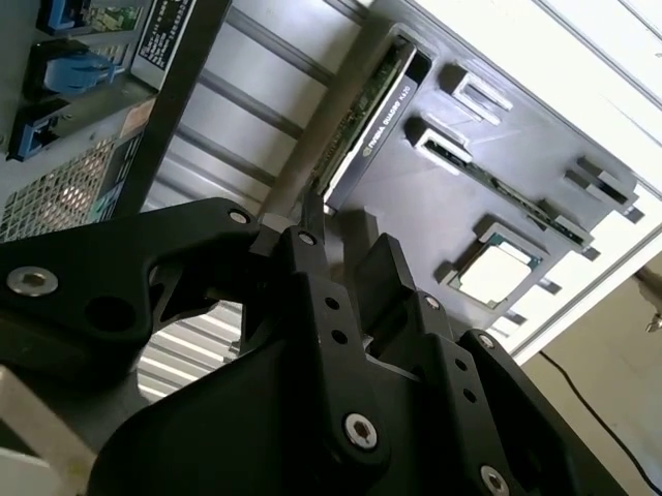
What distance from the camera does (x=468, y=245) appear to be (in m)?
0.305

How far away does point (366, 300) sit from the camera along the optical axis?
0.441 feet

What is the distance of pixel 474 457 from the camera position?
0.222 ft

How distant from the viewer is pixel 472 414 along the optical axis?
7.7 centimetres

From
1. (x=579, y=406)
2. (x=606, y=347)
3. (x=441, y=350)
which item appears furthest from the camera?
(x=579, y=406)

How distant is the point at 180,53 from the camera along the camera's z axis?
0.749ft

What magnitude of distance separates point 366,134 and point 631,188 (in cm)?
19.0

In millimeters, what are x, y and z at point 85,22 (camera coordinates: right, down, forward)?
(-73, -67, 121)

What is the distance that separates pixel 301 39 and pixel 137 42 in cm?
9.2

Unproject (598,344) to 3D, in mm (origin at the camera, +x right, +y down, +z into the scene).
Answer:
(1005, 365, 1516)

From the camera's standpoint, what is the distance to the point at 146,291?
0.236 feet

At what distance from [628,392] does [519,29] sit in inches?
76.46

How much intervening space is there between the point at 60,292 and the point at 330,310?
0.157 ft

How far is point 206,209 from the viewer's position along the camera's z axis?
3.95 inches

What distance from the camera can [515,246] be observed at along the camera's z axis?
292mm

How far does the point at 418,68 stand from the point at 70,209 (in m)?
0.180

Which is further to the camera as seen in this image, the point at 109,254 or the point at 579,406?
the point at 579,406

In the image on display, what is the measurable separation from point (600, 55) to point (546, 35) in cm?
3.7

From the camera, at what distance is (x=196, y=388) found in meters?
0.065

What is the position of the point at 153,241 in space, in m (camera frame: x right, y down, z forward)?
(-0.036, -0.001, 0.083)

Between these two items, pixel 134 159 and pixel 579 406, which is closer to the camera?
pixel 134 159

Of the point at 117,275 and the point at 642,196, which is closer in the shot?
the point at 117,275

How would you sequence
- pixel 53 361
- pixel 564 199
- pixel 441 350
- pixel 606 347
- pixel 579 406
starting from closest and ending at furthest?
1. pixel 53 361
2. pixel 441 350
3. pixel 564 199
4. pixel 606 347
5. pixel 579 406
